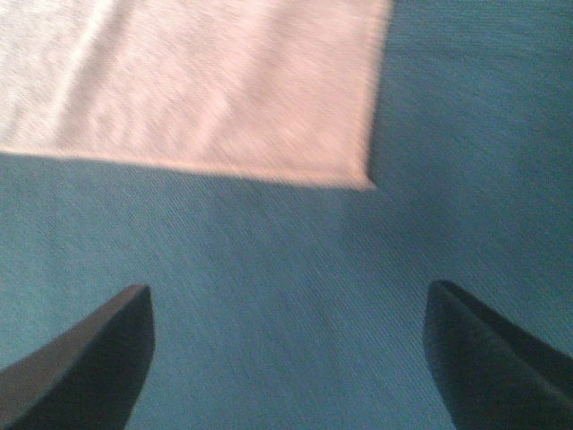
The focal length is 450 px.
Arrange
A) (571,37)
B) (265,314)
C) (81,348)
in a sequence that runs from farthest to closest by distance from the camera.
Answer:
(265,314) > (571,37) > (81,348)

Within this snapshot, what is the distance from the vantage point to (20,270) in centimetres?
29.6

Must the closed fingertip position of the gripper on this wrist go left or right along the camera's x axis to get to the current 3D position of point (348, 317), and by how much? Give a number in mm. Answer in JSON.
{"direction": "right", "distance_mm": 30}

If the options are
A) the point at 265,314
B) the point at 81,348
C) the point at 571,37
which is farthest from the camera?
the point at 265,314

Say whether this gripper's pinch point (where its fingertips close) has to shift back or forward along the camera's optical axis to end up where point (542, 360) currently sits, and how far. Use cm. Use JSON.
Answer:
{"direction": "back", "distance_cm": 4.1}

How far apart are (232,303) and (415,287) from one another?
0.097 meters

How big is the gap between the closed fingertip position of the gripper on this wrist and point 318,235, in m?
0.105

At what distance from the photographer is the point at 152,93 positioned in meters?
0.248

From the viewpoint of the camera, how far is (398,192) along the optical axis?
20.8 cm

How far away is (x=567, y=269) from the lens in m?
0.187

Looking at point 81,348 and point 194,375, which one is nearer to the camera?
point 81,348

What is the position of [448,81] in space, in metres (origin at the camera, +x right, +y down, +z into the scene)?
(0.070, -0.051, 0.197)

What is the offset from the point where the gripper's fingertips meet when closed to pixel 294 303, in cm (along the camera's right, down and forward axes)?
(0.4, 2.2, 11.0)

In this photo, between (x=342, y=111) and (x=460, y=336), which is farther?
(x=342, y=111)

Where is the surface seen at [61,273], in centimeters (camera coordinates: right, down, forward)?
(-14.1, 4.6, 28.4)

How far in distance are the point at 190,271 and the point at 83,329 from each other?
0.160 meters

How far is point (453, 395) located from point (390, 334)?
112 millimetres

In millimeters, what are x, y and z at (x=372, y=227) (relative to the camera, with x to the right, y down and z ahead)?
(41, 13, 213)

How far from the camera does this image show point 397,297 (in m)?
0.212

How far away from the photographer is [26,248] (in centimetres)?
29.2

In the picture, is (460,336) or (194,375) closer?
(460,336)

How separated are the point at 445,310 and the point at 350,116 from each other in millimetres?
124

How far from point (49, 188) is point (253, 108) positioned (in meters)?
0.146

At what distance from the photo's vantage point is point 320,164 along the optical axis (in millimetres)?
220

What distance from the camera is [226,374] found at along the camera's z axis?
0.815 feet

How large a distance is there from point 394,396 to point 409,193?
0.098m

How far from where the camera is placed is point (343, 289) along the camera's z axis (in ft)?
0.725
